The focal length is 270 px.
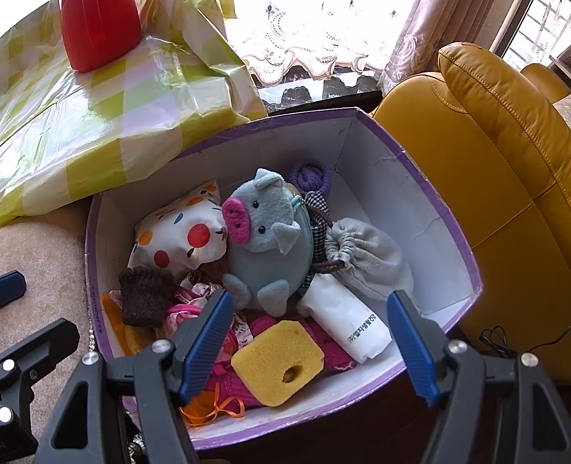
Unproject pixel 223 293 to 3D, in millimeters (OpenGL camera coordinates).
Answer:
(-27, -26, -111)

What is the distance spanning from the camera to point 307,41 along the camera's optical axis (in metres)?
0.825

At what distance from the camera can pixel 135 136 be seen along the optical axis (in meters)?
0.191

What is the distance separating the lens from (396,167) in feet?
0.855

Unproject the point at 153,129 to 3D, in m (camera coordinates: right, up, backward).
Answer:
(-0.115, 0.086, -0.196)

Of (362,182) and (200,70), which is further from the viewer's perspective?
(362,182)

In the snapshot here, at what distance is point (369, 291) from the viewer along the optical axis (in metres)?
0.228

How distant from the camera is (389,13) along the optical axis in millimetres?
780

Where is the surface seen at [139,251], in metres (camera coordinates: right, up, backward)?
(-0.131, -0.018, -0.213)

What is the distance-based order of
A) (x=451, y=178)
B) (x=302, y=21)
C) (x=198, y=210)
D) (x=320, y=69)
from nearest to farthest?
(x=198, y=210)
(x=451, y=178)
(x=302, y=21)
(x=320, y=69)

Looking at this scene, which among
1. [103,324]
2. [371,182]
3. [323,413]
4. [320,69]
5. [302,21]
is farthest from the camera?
[320,69]

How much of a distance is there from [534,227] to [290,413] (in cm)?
44.7

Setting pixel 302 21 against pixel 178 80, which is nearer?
pixel 178 80

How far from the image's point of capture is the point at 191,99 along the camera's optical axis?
0.713 feet

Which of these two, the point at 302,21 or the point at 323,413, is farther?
the point at 302,21

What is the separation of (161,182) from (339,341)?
9.24 inches

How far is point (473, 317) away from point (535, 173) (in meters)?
0.370

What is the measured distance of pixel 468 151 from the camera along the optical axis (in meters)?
0.362

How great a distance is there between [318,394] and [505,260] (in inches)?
17.04

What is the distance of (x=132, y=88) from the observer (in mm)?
236

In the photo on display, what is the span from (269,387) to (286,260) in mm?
104

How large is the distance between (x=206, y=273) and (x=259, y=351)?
8.6cm

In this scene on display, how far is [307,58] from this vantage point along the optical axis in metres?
0.898
